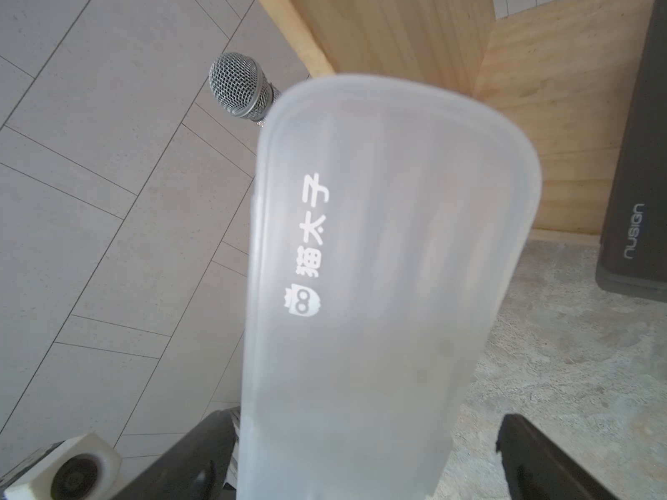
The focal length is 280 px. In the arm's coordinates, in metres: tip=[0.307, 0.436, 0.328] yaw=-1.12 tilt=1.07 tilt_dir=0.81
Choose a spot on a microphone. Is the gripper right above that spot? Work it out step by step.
Microphone: at (244, 92)
Spot straight below the gripper: (512, 429)
Gap right in the image ~ -0.118 m
Gap up in the image ~ 0.249 m
Image right, in the arm's axes = (cos(yaw), sin(yaw)) = (cos(-1.12), sin(-1.12)) = (0.436, -0.900)
Image up, in the arm's axes = (-sin(yaw), cos(yaw)) = (0.900, 0.436)
Move = gap right * image right + gap up * image up = -0.118 * (0.436, -0.900) + 0.249 * (0.900, 0.436) = (0.173, 0.215) m
Goal = tip + move = (0.307, 0.436) + (0.173, 0.215) = (0.480, 0.651) m
Length of the move = sqrt(0.173**2 + 0.215**2) = 0.276 m
Lined up (within 0.02 m)? 0.276 >= 0.02, so no
